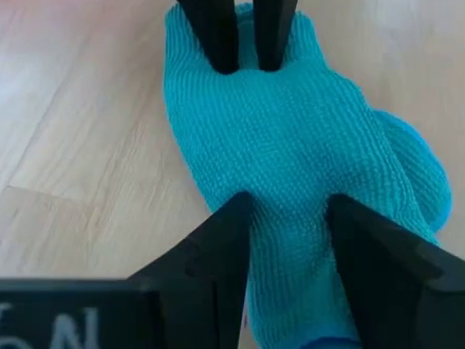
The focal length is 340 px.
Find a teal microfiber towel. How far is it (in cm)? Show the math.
Location: (284, 138)
Edges: (205, 199), (400, 121)
Span in pixels = sqrt((400 - 205)^2 + (199 - 121)^2) = 210 px
Physical span: about 7.4 cm
Distance = focal length * physical span / span in pixels = 340 * 7.4 / 210 = 12.0 cm
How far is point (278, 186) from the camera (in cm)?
10.9
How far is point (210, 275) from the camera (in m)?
0.066
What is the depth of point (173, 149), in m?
0.140
